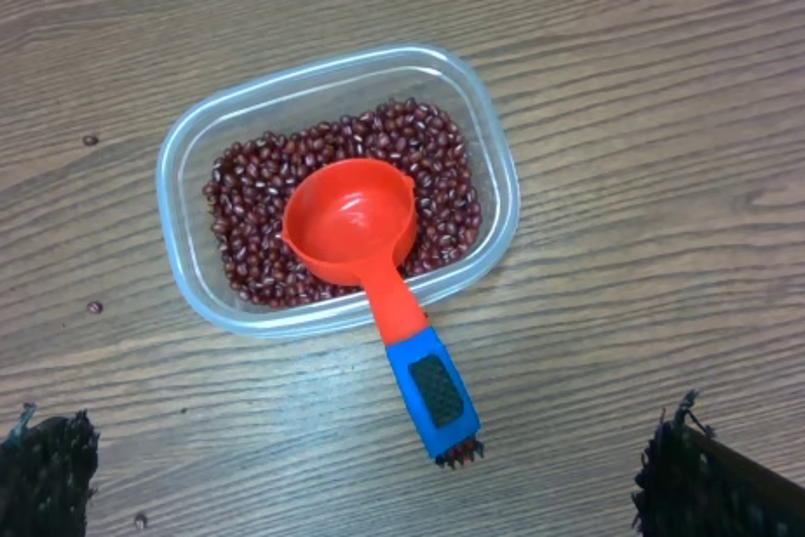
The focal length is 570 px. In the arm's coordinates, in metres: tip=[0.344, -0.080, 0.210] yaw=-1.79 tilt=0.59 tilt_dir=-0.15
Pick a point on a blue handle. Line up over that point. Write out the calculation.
Blue handle: at (436, 394)
Spot straight below the gripper: (393, 383)
Offset right in the image ≈ 0.016 m
Offset up in the image ≈ -0.004 m
Image right, in the arm's axes = (cos(yaw), sin(yaw)) = (cos(-1.79), sin(-1.79)) = (-0.217, -0.976)
Image up, in the arm's axes = (-sin(yaw), cos(yaw)) = (0.976, -0.217)
Move = offset right × image right + offset up × image up = 0.016 × (-0.217, -0.976) + (-0.004) × (0.976, -0.217) = (-0.007, -0.015) m
Target = tip + move = (0.344, -0.080) + (-0.007, -0.015) = (0.337, -0.095) m
Distance to move = √((-0.007)² + (-0.015)²) = 0.017 m
Lined up before the move (within 0.02 m)? 0.017 < 0.02, so yes
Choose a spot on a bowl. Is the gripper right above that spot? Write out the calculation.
Bowl: at (300, 96)
Spot straight below the gripper: (393, 383)
Offset right in the image ≈ -0.045 m
Offset up in the image ≈ 0.130 m
Image right, in the arm's axes = (cos(yaw), sin(yaw)) = (cos(-1.79), sin(-1.79)) = (-0.217, -0.976)
Image up, in the arm's axes = (-sin(yaw), cos(yaw)) = (0.976, -0.217)
Move = offset right × image right + offset up × image up = -0.045 × (-0.217, -0.976) + 0.130 × (0.976, -0.217) = (0.137, 0.016) m
Target = tip + move = (0.344, -0.080) + (0.137, 0.016) = (0.481, -0.064) m
Distance to move = √(0.137² + 0.016²) = 0.138 m
Lined up (within 0.02 m)? 0.138 ≥ 0.02, so no
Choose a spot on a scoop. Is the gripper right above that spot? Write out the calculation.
Scoop: at (351, 206)
Spot straight below the gripper: (393, 383)
Offset right in the image ≈ -0.024 m
Offset up in the image ≈ 0.084 m
Image right, in the arm's axes = (cos(yaw), sin(yaw)) = (cos(-1.79), sin(-1.79)) = (-0.217, -0.976)
Image up, in the arm's axes = (-sin(yaw), cos(yaw)) = (0.976, -0.217)
Move = offset right × image right + offset up × image up = -0.024 × (-0.217, -0.976) + 0.084 × (0.976, -0.217) = (0.087, 0.005) m
Target = tip + move = (0.344, -0.080) + (0.087, 0.005) = (0.431, -0.075) m
Distance to move = √(0.087² + 0.005²) = 0.087 m
Lined up (within 0.02 m)? 0.087 ≥ 0.02, so no
